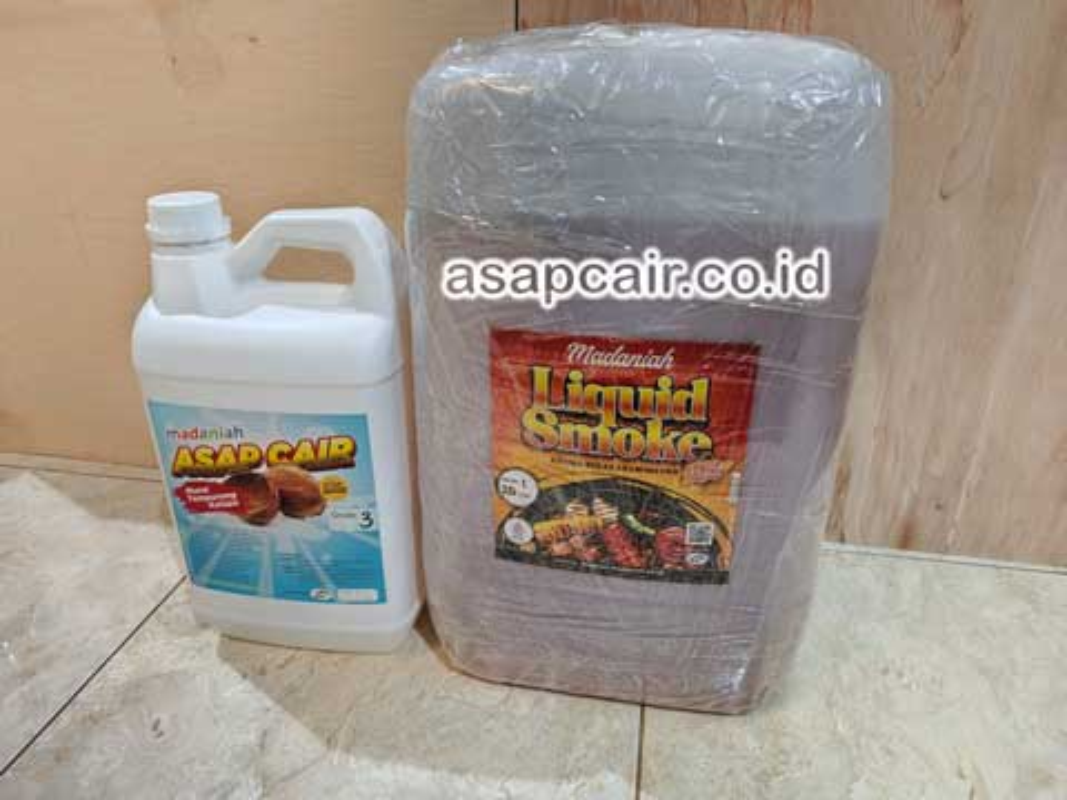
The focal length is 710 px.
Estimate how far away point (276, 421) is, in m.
0.47
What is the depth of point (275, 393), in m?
0.47
